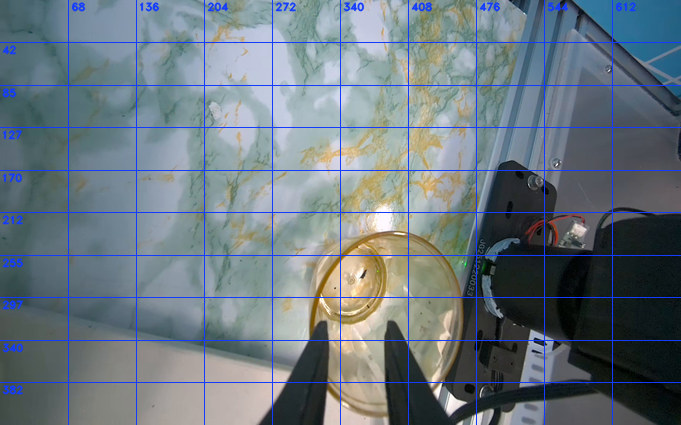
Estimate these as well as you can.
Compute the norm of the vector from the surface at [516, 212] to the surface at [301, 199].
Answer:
From the surface at [516, 212] to the surface at [301, 199] it is 19.3 centimetres.
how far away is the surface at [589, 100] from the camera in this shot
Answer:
The z-distance from the camera to the surface at [589, 100] is 28.1 centimetres.
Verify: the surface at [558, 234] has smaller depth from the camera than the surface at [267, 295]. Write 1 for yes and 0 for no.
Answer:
0
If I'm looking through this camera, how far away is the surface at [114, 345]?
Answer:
From where the picture was taken, the surface at [114, 345] is about 13.2 centimetres away.
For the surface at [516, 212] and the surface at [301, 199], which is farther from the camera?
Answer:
From the camera's viewpoint, the farther of the surface at [516, 212] and the surface at [301, 199] is the surface at [516, 212].
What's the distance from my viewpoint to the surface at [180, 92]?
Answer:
In camera coordinates, the surface at [180, 92] has a depth of 15.6 centimetres.
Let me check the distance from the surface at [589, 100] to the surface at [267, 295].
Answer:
The 3D distance between the surface at [589, 100] and the surface at [267, 295] comes to 39.4 centimetres.
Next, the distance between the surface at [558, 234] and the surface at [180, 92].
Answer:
The real-world distance between the surface at [558, 234] and the surface at [180, 92] is approximately 33.8 centimetres.
